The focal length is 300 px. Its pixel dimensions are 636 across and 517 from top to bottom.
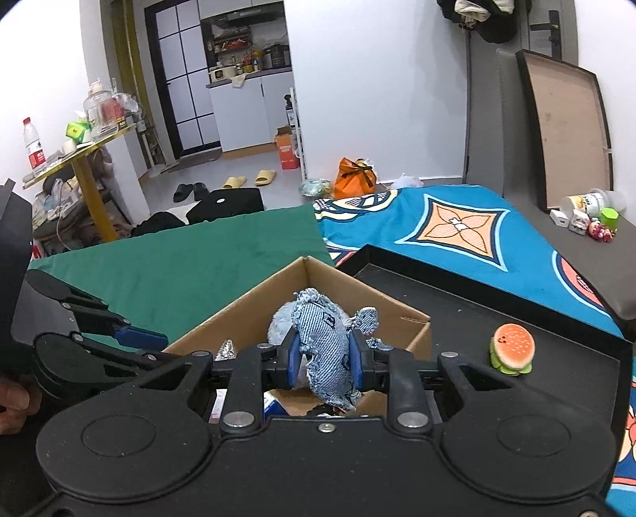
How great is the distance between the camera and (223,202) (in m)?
1.253

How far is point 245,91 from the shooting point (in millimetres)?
2217

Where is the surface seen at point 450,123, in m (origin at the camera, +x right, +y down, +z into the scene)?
(0.683, -0.762, 1.404)

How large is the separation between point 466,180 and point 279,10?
2224mm

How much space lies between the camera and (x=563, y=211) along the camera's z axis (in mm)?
532

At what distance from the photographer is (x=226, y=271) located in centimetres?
48.7

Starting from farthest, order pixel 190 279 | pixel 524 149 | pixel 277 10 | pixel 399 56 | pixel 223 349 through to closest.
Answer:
pixel 277 10 > pixel 399 56 > pixel 524 149 > pixel 190 279 > pixel 223 349

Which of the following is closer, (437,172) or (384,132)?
(384,132)

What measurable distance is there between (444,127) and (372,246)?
134.3 cm

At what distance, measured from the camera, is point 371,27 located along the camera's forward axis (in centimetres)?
107.7

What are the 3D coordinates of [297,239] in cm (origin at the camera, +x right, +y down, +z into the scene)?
(-5.3, -4.2, 53.5)

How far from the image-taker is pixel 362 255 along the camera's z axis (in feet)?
1.434

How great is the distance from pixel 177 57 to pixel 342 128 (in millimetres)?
2386

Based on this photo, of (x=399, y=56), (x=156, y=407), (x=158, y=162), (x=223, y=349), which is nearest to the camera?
(x=156, y=407)

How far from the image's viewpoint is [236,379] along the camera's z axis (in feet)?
0.243

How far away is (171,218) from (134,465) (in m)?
1.443

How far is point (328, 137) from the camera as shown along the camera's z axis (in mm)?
1420

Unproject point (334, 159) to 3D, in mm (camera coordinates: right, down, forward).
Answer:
(38, -538, 1489)

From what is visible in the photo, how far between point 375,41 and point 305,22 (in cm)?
34.6

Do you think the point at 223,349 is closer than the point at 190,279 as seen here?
Yes

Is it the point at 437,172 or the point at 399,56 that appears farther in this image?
the point at 437,172

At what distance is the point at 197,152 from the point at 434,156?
259.7 centimetres

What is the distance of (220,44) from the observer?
7.246 feet
